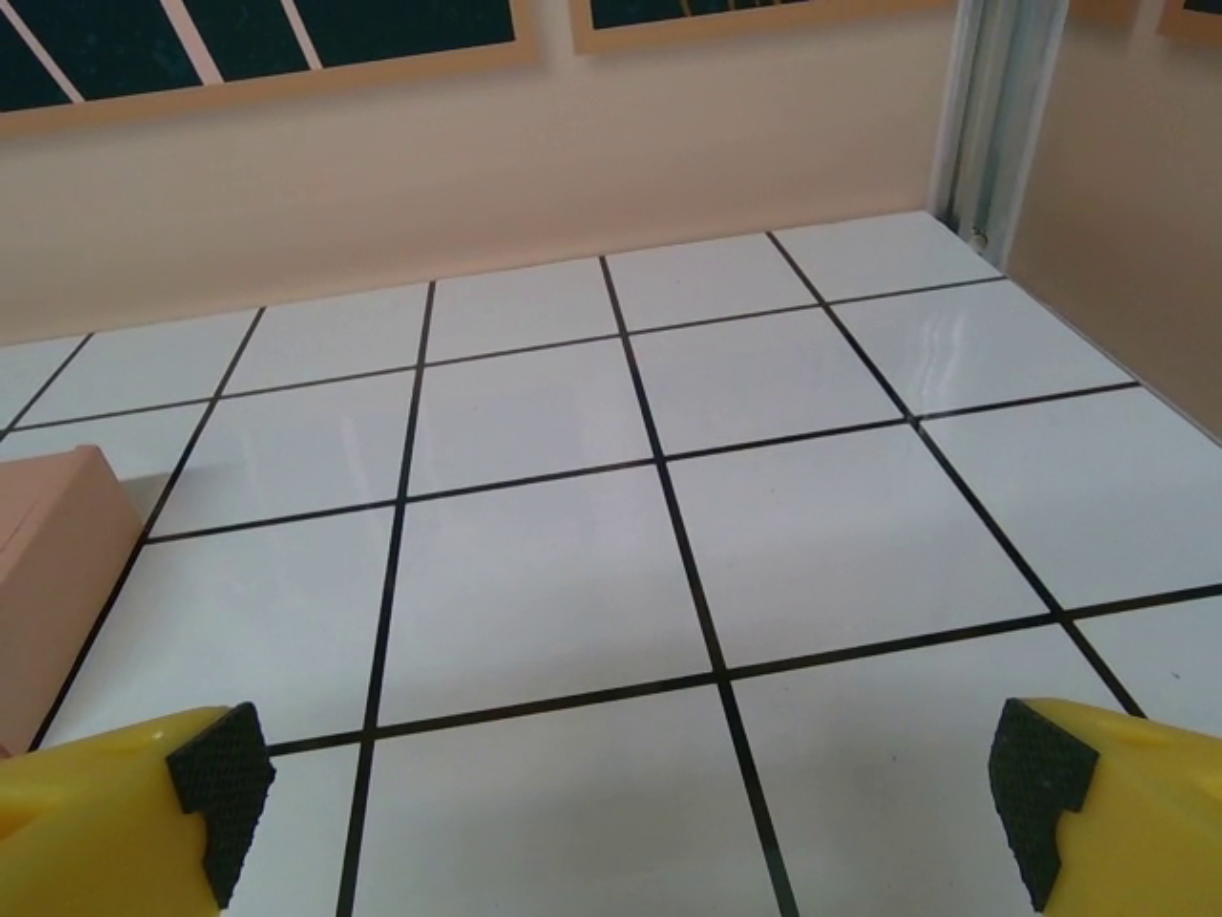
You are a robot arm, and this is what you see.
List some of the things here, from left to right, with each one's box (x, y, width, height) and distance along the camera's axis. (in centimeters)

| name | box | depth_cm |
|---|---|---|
| framed picture | [0, 0, 538, 138] | 38.7 |
| pink box | [0, 447, 143, 308] | 24.8 |

